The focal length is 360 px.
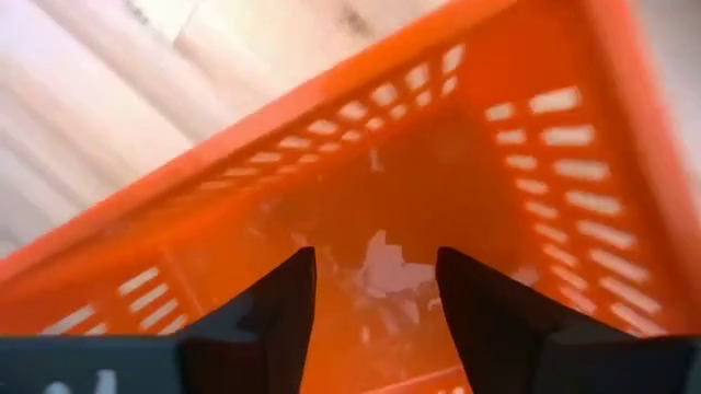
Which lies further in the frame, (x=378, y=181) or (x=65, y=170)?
(x=65, y=170)

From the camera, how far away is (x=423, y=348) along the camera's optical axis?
130mm

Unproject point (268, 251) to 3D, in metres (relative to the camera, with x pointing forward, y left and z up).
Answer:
(0.132, 0.029, -0.019)

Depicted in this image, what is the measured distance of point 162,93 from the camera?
12.6 centimetres

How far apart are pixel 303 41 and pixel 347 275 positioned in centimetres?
8.1

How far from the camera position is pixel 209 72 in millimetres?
121

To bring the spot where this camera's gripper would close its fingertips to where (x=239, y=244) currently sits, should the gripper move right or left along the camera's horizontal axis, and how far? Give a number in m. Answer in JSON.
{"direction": "left", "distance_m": 0.051}

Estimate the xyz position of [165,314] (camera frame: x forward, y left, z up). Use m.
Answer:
(0.135, 0.069, -0.044)

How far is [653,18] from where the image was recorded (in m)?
0.097

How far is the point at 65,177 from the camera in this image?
0.470 feet

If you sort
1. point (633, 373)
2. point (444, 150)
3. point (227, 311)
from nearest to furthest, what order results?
point (633, 373) < point (227, 311) < point (444, 150)

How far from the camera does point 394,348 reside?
13.3 cm

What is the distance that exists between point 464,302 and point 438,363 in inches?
2.27

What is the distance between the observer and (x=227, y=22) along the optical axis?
0.116 m

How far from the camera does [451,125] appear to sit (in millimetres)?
110

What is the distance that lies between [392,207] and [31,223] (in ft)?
0.511

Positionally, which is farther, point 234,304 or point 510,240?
point 510,240

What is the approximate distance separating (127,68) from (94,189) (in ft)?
0.167

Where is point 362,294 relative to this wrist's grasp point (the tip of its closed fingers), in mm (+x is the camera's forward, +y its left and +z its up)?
(20, 5, -16)

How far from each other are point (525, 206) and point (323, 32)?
0.083 metres

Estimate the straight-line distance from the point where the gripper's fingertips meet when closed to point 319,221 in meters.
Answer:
0.029

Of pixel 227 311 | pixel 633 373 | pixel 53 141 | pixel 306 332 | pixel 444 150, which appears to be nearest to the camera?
pixel 633 373

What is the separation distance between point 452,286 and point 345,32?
82 millimetres

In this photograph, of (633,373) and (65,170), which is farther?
(65,170)

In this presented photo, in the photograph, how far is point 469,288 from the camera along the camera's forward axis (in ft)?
0.276

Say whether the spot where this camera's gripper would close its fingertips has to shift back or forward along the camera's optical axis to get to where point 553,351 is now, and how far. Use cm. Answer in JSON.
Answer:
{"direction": "back", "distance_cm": 5.3}

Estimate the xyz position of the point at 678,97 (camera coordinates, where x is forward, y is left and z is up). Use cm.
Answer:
(10.0, -9.4, 2.9)
